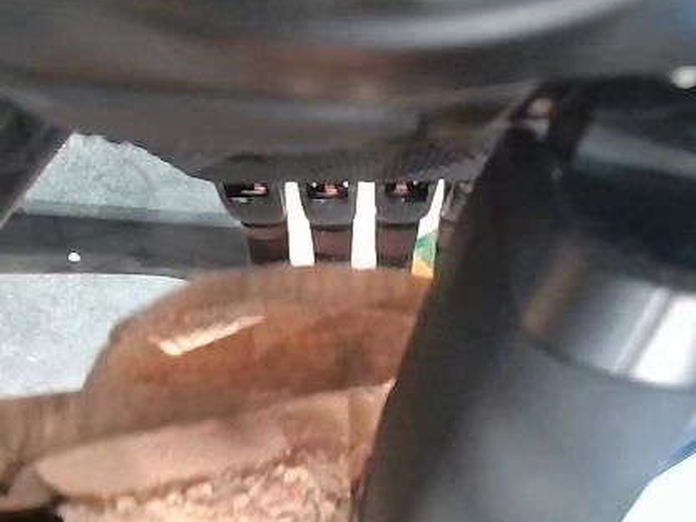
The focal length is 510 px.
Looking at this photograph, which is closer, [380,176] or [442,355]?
[442,355]

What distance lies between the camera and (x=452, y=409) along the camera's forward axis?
0.201ft

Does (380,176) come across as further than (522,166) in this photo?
Yes

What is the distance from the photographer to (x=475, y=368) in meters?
0.058

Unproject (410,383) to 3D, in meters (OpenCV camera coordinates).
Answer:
(0.009, 0.018, 0.070)

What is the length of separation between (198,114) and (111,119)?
0.012 meters

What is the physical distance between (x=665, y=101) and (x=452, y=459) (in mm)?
47

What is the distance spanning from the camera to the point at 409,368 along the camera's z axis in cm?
7.1

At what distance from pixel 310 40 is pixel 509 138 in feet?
0.082

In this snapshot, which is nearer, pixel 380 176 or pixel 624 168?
pixel 624 168

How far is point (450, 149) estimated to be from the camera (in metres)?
0.071

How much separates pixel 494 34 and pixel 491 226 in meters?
0.019

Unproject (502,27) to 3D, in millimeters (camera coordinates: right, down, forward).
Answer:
(14, -22, 49)

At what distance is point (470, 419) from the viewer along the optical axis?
5.9 cm

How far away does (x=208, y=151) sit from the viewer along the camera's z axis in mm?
71

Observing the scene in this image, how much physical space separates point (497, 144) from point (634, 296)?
25mm

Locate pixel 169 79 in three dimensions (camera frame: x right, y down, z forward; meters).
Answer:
(-0.019, -0.019, 0.058)

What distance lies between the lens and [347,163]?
8.4cm

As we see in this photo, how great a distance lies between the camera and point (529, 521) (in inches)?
2.48

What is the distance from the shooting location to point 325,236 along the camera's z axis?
0.161 metres
